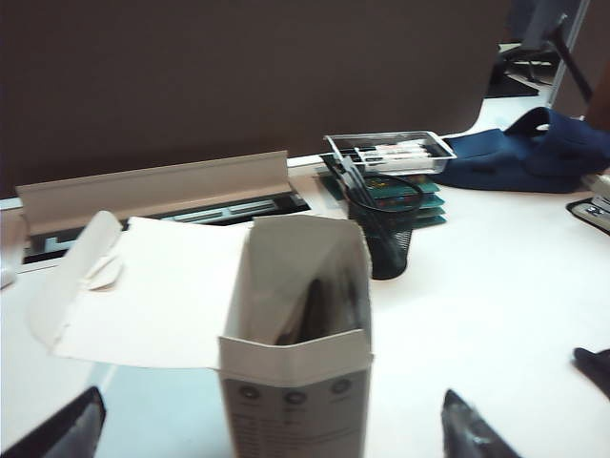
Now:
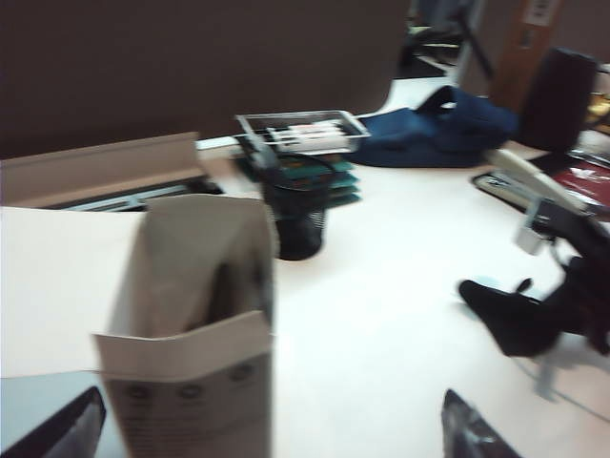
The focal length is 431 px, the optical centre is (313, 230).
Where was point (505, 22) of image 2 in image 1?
[608, 41]
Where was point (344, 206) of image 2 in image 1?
[429, 228]
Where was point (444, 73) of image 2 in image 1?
[537, 93]
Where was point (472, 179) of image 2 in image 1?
[569, 206]
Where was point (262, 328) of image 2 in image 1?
[364, 346]
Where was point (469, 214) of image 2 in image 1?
[564, 242]
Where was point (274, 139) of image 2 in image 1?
[359, 159]
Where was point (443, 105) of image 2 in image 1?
[537, 127]
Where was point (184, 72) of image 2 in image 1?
[279, 95]
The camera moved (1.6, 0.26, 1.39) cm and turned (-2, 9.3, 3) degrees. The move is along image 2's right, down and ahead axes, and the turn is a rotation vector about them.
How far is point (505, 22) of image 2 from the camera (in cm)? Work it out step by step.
Match in image 1: (608, 41)
Lens distortion: small
Without the rotation = (608, 41) rotated by (2, -9.3, -3) degrees = (509, 28)
Shift in y = 28 - 22 = 6 px, too small to triangulate
Depth ≈ 86.8 cm
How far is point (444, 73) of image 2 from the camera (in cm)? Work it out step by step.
Match in image 1: (537, 93)
Lens distortion: small
Without the rotation = (537, 93) rotated by (2, -9.3, -3) degrees = (449, 77)
Shift in x = 449 - 444 = 5 px, too small to triangulate
Depth ≈ 122.3 cm
